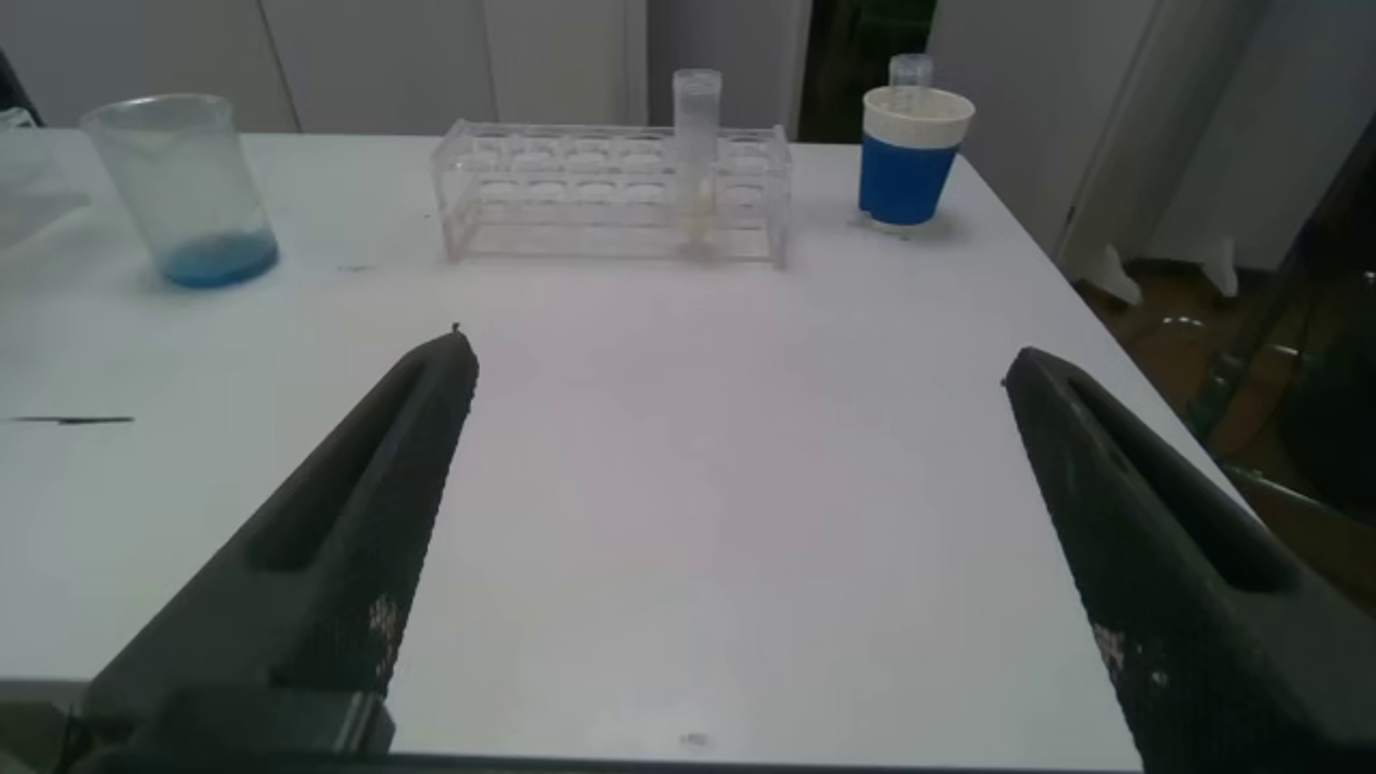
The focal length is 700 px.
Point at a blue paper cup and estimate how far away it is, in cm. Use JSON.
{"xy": [910, 142], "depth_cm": 48.8}
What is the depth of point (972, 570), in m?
0.297
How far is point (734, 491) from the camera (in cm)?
33.0
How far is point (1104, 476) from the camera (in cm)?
9.2
